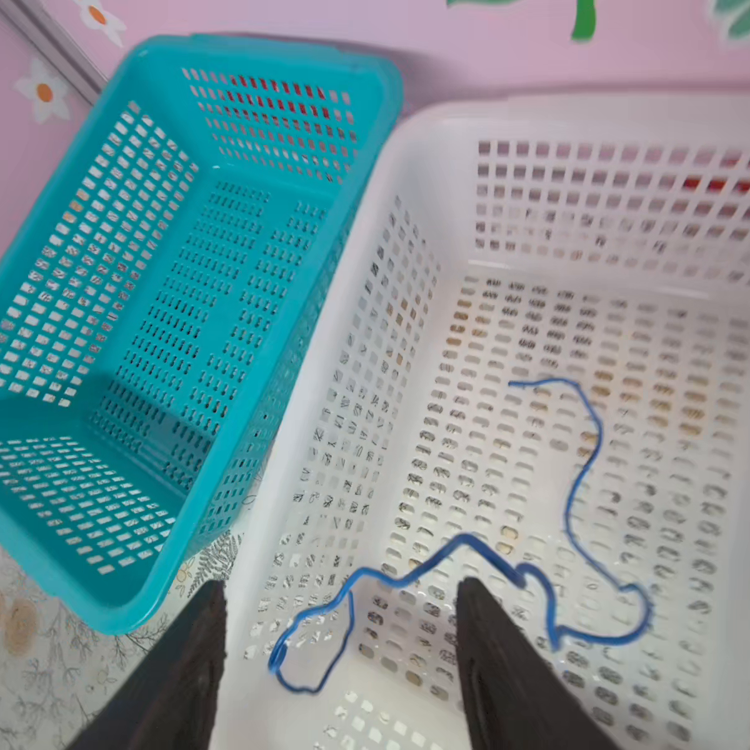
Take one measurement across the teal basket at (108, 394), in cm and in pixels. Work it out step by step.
Real size ~ 35.6 cm
Opposite edges: (19, 562), (312, 45)
Size in pixels = sqrt((312 - 19)**2 + (562 - 45)**2) = 594 px
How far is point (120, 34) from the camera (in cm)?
44.3
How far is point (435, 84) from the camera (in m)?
0.320
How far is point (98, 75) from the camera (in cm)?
52.4
